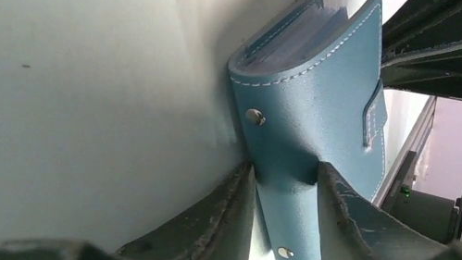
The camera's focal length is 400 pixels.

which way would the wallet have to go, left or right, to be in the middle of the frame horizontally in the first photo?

left

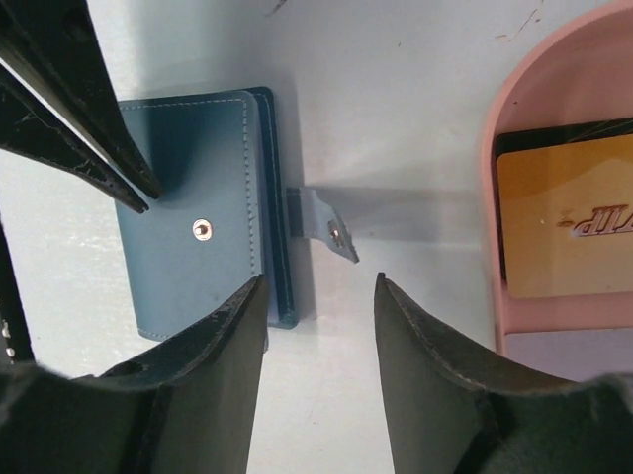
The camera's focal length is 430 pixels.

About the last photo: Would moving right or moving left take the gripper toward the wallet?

left

